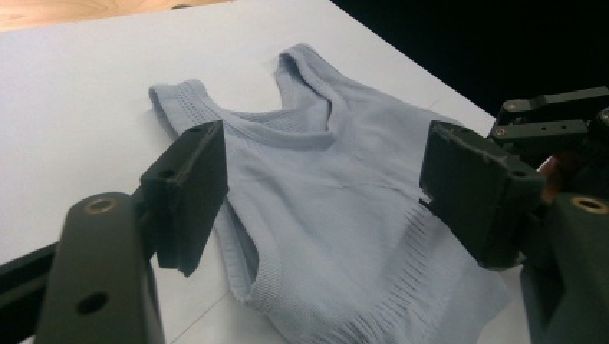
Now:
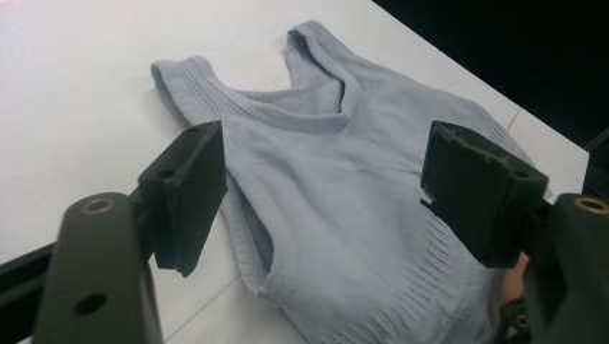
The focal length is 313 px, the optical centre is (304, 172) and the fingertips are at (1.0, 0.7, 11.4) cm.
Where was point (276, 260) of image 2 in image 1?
[261, 270]
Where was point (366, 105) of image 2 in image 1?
[352, 124]
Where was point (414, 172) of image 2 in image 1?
[394, 189]
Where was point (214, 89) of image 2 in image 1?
[208, 110]
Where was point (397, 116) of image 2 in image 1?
[381, 135]
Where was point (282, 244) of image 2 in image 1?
[267, 255]
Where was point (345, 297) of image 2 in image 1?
[326, 304]
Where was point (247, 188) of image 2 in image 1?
[237, 204]
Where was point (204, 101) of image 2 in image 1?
[199, 122]
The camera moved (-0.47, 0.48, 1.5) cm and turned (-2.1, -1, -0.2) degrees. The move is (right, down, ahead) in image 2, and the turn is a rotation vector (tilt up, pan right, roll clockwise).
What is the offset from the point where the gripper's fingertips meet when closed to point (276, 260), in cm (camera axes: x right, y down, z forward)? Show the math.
Same point in image 1: (261, 270)
Lens distortion: small
With the camera's turn undone = (261, 270) rotated by (2.1, 1, 0.2) degrees = (267, 257)
Shift in x = 267 - 276 = -9 px, too small to triangulate
Estimated depth ~ 18.2 cm
Right of the camera = (x - centre x) * depth / focal length = (276 - 304) * 18.2 / 313 = -1.6 cm
Down from the camera = (y - centre y) * depth / focal length = (260 - 172) * 18.2 / 313 = 5.1 cm
Offset = (right, down, depth) - fingertips = (-1.6, 5.1, 18.2) - (1.0, 0.7, 11.4) = (-2.6, 4.4, 6.8) cm
Would closing now pinch that exact spot? no
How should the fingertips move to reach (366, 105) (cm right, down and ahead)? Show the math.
Same point in image 1: (352, 124)
Lens distortion: small
With the camera's turn undone = (352, 124) rotated by (2.1, 1, 0.2) degrees = (358, 112)
Shift in x = 358 - 366 = -8 px, too small to triangulate
Estimated depth ~ 32.2 cm
Right of the camera = (x - centre x) * depth / focal length = (366 - 304) * 32.2 / 313 = 6.4 cm
Down from the camera = (y - centre y) * depth / focal length = (105 - 172) * 32.2 / 313 = -6.9 cm
Offset = (right, down, depth) - fingertips = (6.4, -6.9, 32.2) - (1.0, 0.7, 11.4) = (5.4, -7.6, 20.8) cm
Would closing now pinch that exact spot? no
